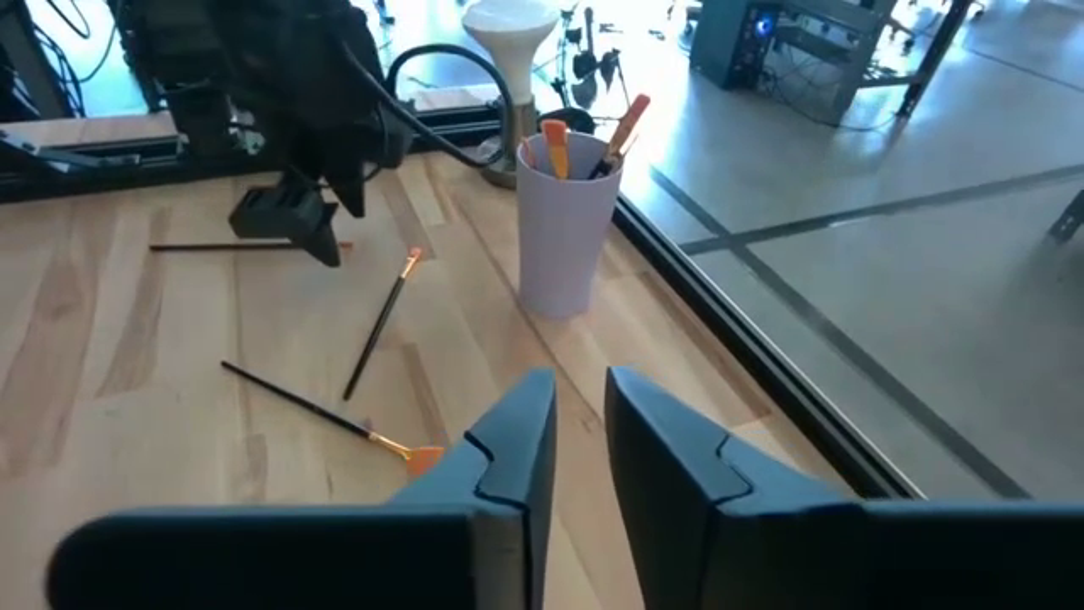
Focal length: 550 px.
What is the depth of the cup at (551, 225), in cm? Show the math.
Real size ≈ 6.6 cm
Edges: (519, 225), (608, 225)
Apparent size = 608 − 519 = 89 px
Distance = focal length × real size ÷ apparent size = 550 × 6.6 ÷ 89 = 40.8 cm
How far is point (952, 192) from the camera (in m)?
2.482
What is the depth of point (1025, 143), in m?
2.943
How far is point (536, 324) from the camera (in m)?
0.443
